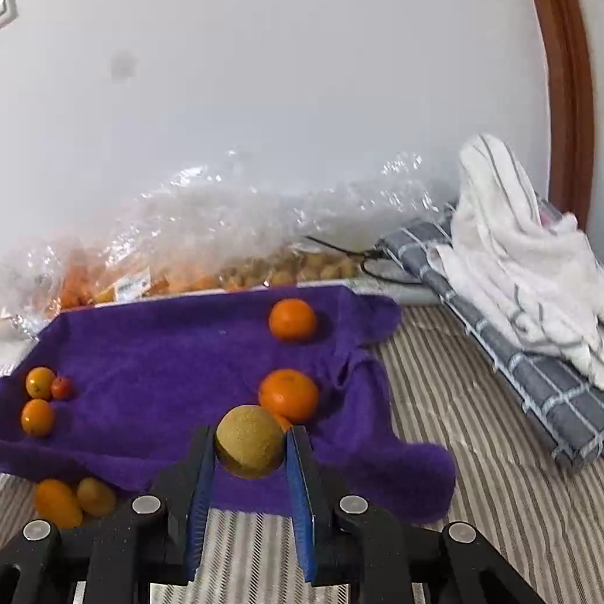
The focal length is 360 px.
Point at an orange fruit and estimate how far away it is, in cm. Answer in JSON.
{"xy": [289, 393], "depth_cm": 23.8}
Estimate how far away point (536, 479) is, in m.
0.169
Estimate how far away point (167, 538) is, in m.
0.072
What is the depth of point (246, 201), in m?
0.401
